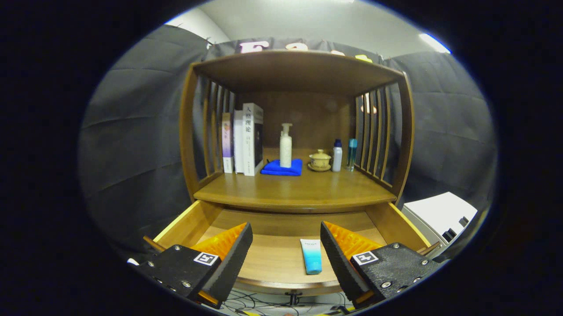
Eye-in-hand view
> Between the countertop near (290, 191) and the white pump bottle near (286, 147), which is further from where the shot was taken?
the white pump bottle
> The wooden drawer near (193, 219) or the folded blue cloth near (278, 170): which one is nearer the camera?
the wooden drawer
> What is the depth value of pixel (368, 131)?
47.1 centimeters
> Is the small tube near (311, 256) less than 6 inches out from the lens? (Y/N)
N
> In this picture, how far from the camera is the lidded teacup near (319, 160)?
50.3 centimeters
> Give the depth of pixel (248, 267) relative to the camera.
21.0 centimeters
